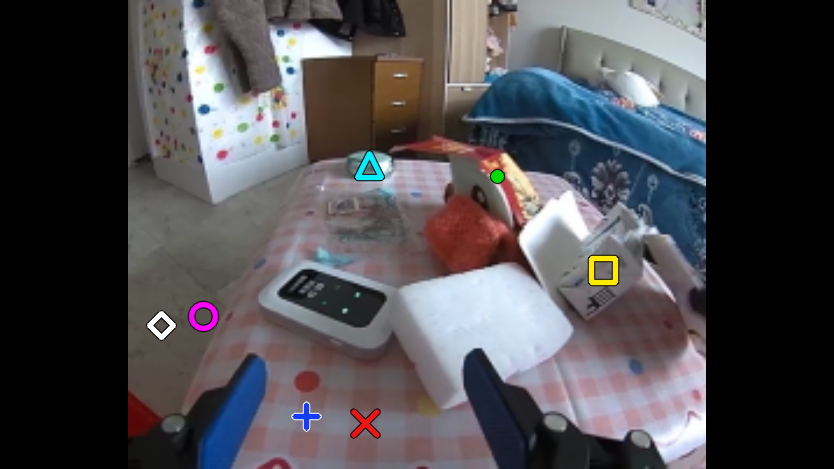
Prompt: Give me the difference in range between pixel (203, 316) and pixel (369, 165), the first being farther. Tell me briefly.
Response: Just about 28.4cm.

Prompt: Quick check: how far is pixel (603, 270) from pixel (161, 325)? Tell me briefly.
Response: About 95.3cm apart.

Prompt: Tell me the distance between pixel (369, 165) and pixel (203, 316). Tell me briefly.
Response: My estimate is 64.7cm.

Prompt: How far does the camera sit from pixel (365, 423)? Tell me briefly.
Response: 14.6cm.

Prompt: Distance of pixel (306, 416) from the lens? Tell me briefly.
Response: 14.4cm.

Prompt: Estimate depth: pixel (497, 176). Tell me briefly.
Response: The depth is 25.7cm.

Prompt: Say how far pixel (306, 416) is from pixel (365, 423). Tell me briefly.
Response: About 3.2cm.

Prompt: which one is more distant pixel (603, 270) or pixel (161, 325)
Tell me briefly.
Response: Pixel (161, 325) sits farther back.

